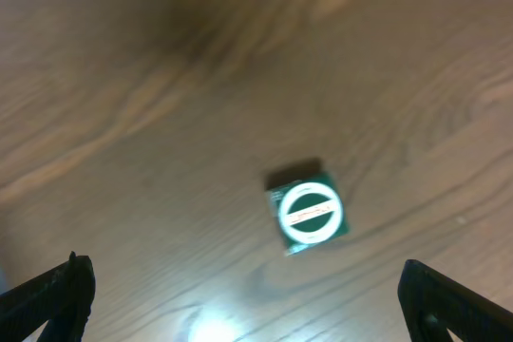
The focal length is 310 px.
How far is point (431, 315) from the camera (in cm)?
8.0
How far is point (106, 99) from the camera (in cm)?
30.2
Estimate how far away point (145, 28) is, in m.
0.306
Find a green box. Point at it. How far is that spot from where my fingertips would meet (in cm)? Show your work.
Where the fingertips would meet: pixel (245, 282), depth ≈ 9.5 cm
Green box: pixel (304, 200), depth ≈ 28.4 cm
Forward = object depth − fingertip depth = 28.4 − 9.5 = 18.9 cm
Right of the fingertips ≈ 5.4 cm
Down from the fingertips ≈ -0.6 cm
Distance = √(forward² + right² + down²) = √(18.9² + 5.4² + (-0.6)²) = 19.7 cm
